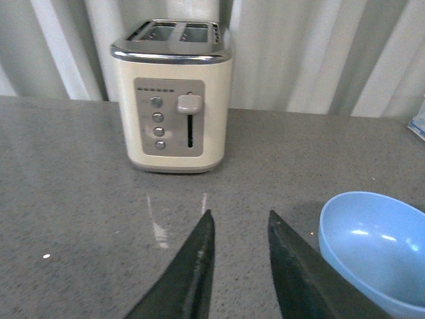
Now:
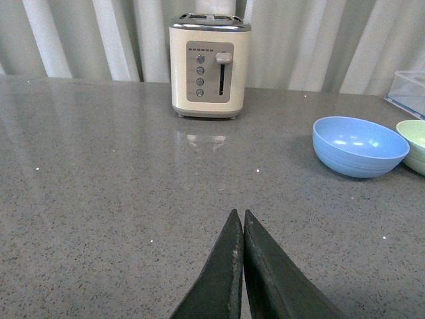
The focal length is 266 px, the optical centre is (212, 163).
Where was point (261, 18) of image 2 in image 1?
[252, 24]
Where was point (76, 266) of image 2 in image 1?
out of view
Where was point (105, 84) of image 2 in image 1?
[56, 107]
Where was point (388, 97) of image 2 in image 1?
[414, 125]
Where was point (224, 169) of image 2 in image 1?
hidden
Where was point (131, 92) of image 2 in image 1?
[87, 119]
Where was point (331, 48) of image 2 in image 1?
[343, 61]
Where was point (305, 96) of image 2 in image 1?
[308, 122]
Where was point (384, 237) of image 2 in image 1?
out of view
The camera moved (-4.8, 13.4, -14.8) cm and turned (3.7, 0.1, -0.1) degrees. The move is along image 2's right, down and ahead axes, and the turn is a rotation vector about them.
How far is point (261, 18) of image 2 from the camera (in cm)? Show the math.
Same point in image 1: (252, 24)
Lens distortion: small
With the camera's turn undone = (252, 24) rotated by (-3.7, -0.1, 0.1) degrees = (251, 45)
Disparity in y = 45 - 18 = 27 px
Pixels from centre = 45 - 163 = -118 px
Depth = (focal length * move down - pixels from centre * move ahead) / disparity = (266 * 13.4 - (-118) * (-14.8)) / 27 = (3564.4 - 1746.4) / 27 = 1818 / 27 = 67.3 cm
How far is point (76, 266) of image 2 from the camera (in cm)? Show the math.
Same point in image 1: out of view, so can't triangulate
Depth by eye ~ 25.0 cm
